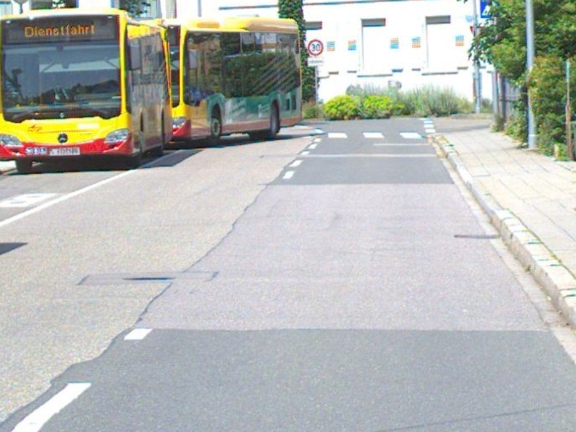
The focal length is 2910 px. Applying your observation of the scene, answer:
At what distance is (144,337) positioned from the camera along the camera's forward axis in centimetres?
1846

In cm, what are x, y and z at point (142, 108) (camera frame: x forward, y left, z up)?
(5429, 271, 200)

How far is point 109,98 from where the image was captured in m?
54.2

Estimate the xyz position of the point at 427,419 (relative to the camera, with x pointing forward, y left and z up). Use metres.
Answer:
(13.59, -0.65, -0.95)

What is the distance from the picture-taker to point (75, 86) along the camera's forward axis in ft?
186

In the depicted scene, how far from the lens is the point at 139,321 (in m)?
20.1

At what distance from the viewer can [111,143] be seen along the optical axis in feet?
178

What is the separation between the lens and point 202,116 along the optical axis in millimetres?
67417

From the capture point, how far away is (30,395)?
14984 mm

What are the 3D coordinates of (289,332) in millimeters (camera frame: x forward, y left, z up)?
(19061, -10, -754)

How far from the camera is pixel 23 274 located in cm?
2512

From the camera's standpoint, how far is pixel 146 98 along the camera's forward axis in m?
54.1
